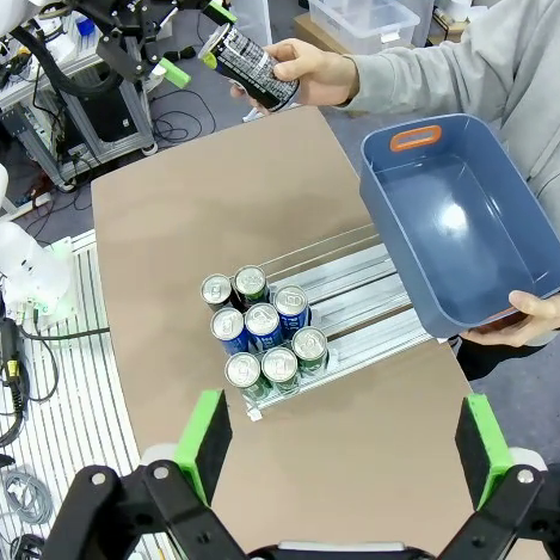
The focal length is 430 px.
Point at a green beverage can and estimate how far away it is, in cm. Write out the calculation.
Position in the image: (308, 342)
Edge pixels: (293, 352), (328, 348)
Size in the image = √((328 − 293)² + (352 − 348)²) = 35 px
Actual size ≈ 5.0 cm
Depth = focal length × actual size / size in the image = 430 × 5.0 / 35 = 61.4 cm
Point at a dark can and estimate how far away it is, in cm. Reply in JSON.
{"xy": [237, 57], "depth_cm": 39.6}
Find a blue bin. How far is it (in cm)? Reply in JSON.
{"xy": [465, 231], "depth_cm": 59.2}
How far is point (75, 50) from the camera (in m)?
1.339
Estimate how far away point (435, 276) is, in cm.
56.1
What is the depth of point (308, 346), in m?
0.618
